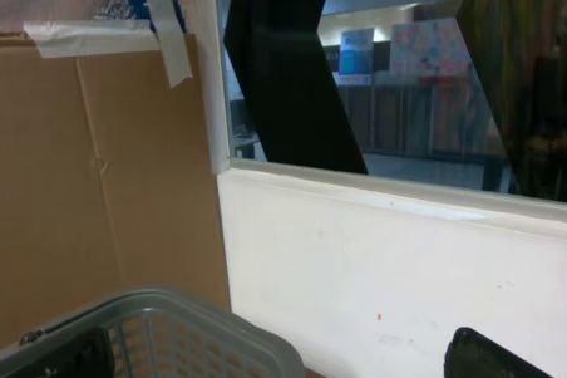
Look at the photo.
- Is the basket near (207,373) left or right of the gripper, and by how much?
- Left by 8.4 cm
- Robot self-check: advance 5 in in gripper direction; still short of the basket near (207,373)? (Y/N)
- Y
